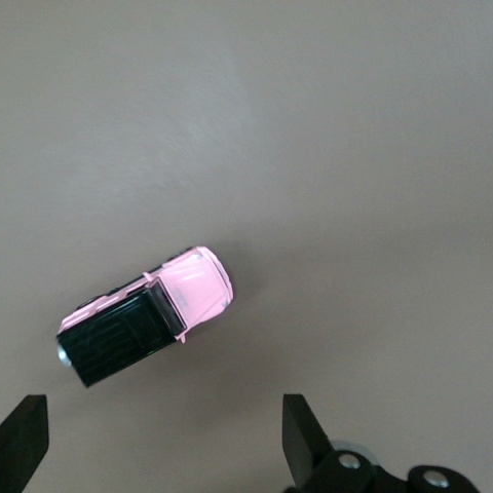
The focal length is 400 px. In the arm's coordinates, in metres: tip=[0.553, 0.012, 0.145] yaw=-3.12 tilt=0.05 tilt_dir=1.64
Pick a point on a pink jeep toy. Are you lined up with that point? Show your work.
Pink jeep toy: at (147, 317)
Where the gripper would land: (175, 319)
Offset right in the image ≈ -0.018 m
Offset up in the image ≈ 0.004 m
Image right, in the arm's axes = (cos(yaw), sin(yaw)) = (cos(-3.12), sin(-3.12)) = (-1.000, -0.022)
Image up, in the arm's axes = (-sin(yaw), cos(yaw)) = (0.022, -1.000)
Move = offset right · image right + offset up · image up = -0.018 · (-1.000, -0.022) + 0.004 · (0.022, -1.000) = (0.018, -0.004) m
Target = tip + move = (0.553, 0.012) + (0.018, -0.004) = (0.571, 0.008) m
Distance to move = √(0.018² + (-0.004)²) = 0.018 m
Lined up (within 0.02 m)? 0.018 < 0.02, so yes
